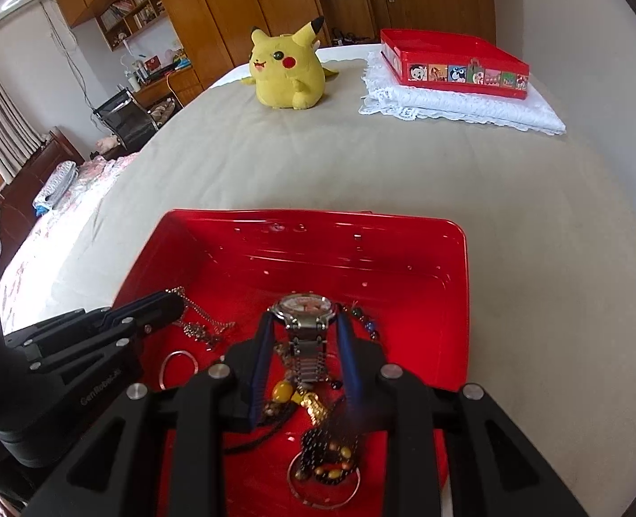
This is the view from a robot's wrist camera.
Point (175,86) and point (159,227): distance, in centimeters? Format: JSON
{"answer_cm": 238.6}
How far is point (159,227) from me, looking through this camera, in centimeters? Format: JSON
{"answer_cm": 22.1}
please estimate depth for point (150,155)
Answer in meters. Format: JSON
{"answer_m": 0.491}
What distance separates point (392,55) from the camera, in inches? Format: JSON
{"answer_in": 14.8}
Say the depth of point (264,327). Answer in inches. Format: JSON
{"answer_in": 4.2}
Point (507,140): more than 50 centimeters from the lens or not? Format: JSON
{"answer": false}
